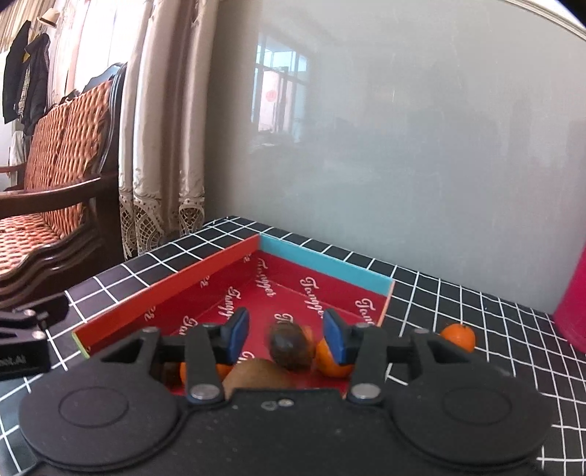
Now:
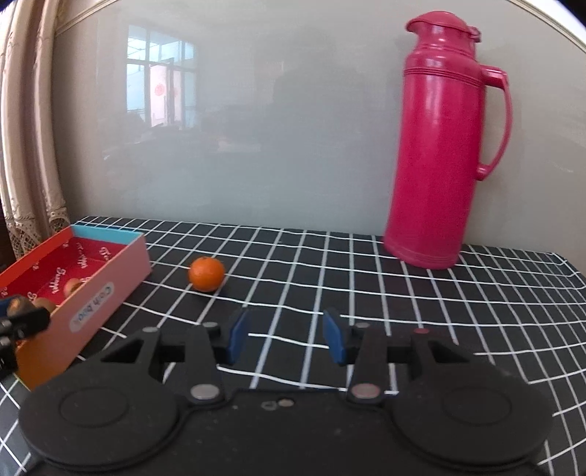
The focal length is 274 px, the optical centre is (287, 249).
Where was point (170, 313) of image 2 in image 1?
hidden
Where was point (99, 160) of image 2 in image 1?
[268, 157]
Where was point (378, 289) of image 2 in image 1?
[565, 371]
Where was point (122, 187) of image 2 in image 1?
[294, 196]
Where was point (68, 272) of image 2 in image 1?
[246, 297]
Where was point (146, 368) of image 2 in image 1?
on the gripper
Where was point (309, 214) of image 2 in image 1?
[500, 281]
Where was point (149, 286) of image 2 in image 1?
hidden
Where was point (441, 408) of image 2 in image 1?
on the gripper
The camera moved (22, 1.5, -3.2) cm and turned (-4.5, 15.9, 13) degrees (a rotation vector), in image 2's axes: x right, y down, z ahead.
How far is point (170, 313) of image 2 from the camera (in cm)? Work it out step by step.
In image 1: hidden, so can't triangulate
Depth by eye ≈ 27.9 cm
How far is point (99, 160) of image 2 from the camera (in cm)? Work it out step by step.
In image 1: (268, 157)
Lens distortion: too large to triangulate
Depth by eye ≈ 51.0 cm
